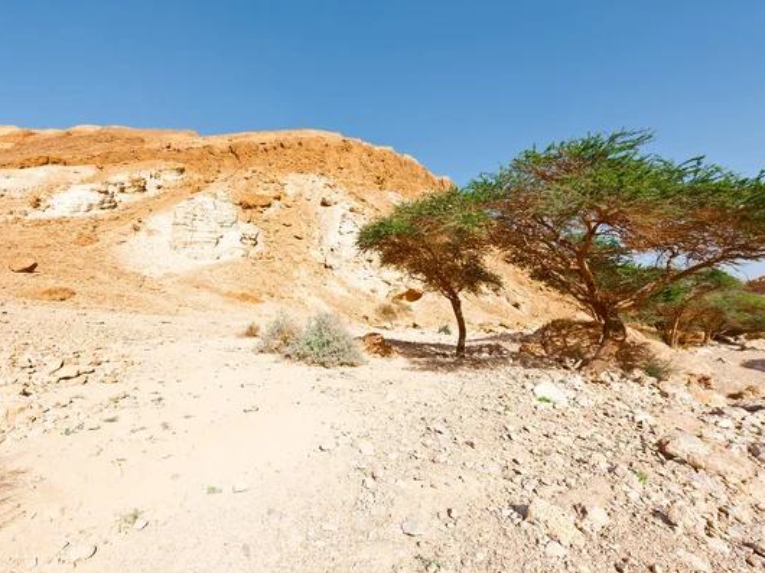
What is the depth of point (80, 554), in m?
2.379
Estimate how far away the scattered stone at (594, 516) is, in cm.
262.5
